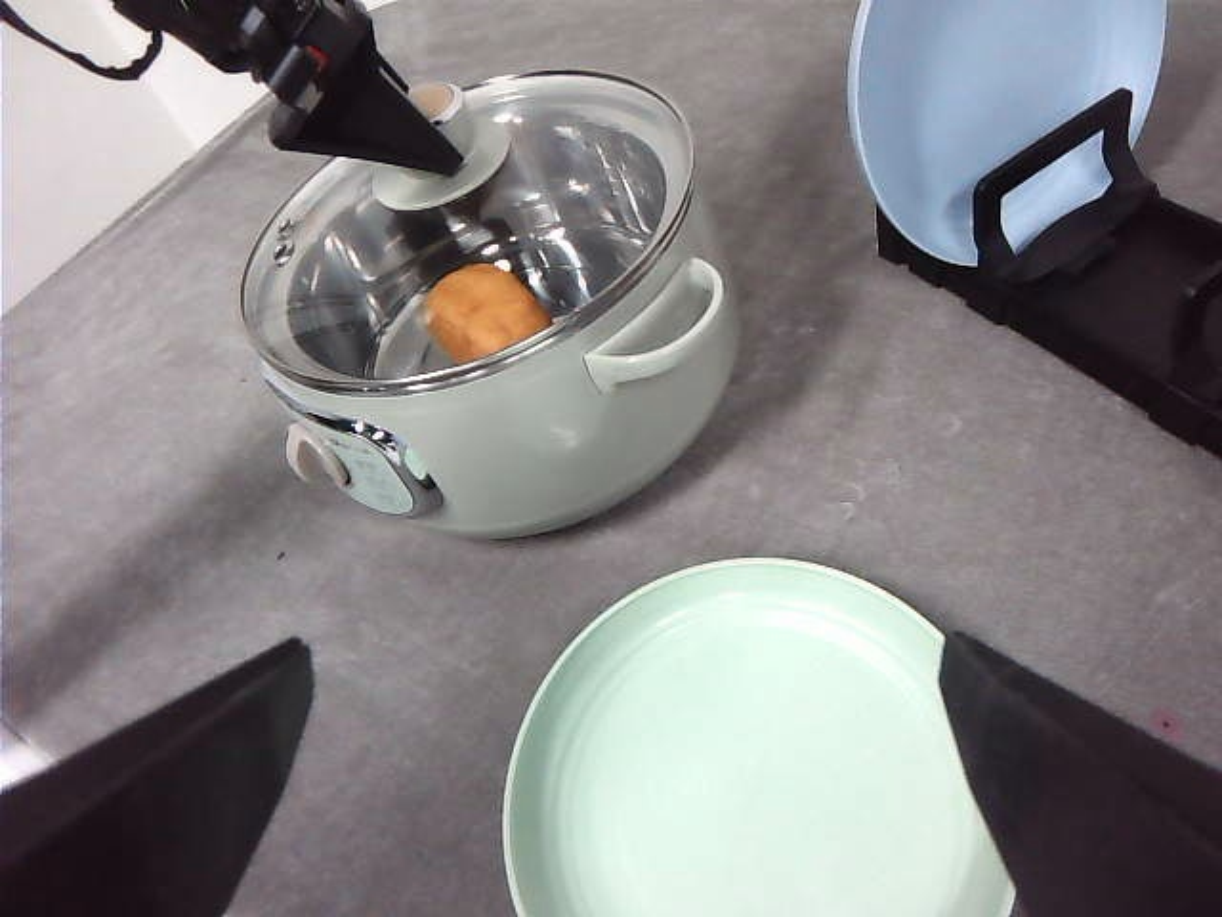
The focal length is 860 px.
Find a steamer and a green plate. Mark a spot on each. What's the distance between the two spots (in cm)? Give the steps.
Steamer: pixel (518, 449), depth ~ 39.3 cm
Green plate: pixel (755, 755), depth ~ 36.4 cm
Difference in the image plane ~ 16.5 cm
Depth difference = 39.3 - 36.4 = 2.9 cm
Total distance = sqrt(difference in the image plane**2 + depth difference**2) = sqrt(16.5**2 + 2.9**2) = 16.8 cm
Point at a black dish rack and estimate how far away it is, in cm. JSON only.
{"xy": [1108, 316], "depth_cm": 45.4}
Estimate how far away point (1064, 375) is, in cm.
44.9
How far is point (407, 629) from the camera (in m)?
0.461
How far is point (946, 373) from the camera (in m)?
0.469
